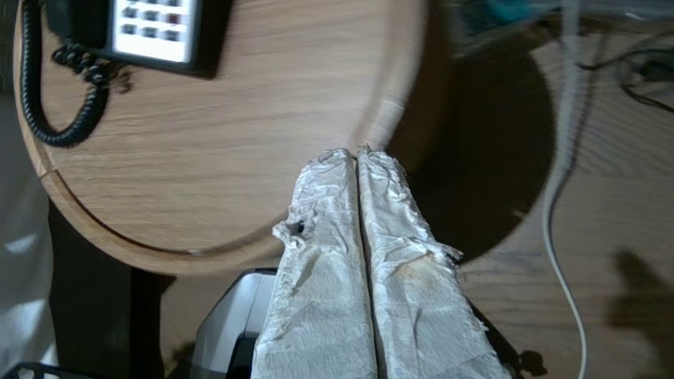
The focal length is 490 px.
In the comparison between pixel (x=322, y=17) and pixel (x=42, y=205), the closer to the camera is pixel (x=322, y=17).
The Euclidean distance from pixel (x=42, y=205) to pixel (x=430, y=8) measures 73.8 centimeters.
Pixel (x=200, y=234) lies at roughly 39.7 centimeters from the camera.
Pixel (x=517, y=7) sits 76.9 centimeters from the camera.
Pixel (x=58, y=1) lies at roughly 37.2 centimeters from the camera.
